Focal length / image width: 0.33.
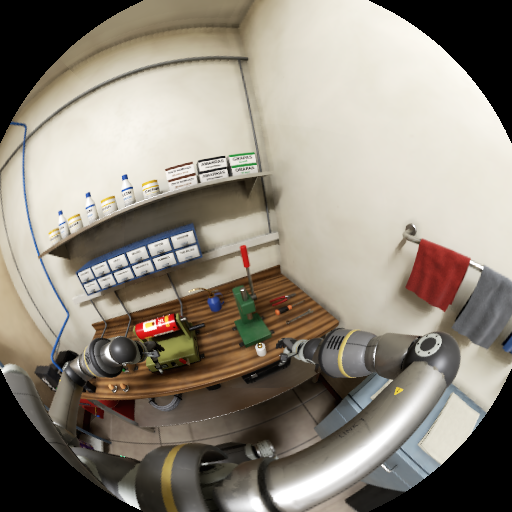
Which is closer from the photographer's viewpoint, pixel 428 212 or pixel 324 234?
pixel 428 212

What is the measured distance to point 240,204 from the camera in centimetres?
102.2

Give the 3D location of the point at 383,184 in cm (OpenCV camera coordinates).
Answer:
(39.3, -22.0, 38.2)

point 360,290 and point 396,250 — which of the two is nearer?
point 396,250

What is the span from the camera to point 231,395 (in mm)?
961

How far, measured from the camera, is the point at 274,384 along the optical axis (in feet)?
3.328

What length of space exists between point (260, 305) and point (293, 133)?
0.976 meters

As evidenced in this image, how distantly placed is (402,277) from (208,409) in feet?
4.681

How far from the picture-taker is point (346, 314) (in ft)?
2.372

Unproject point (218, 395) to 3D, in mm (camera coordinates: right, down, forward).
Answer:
(-289, 1075, 963)

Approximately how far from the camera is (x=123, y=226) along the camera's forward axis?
0.778m

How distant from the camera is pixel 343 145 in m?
0.456

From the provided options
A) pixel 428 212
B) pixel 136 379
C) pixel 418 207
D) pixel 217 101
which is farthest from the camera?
pixel 217 101

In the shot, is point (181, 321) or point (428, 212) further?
point (181, 321)

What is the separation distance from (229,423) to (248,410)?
0.206m

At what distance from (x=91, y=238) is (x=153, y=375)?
88.8 cm

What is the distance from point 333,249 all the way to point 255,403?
3.805 ft

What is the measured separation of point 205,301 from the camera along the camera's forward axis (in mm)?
1111

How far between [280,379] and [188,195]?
4.714ft

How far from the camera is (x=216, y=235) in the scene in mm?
1031

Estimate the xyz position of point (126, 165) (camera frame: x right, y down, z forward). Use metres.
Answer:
(-0.746, -0.521, 0.667)

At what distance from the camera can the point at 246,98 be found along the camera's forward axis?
750 millimetres

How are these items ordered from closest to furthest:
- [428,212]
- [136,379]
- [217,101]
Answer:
[428,212]
[136,379]
[217,101]
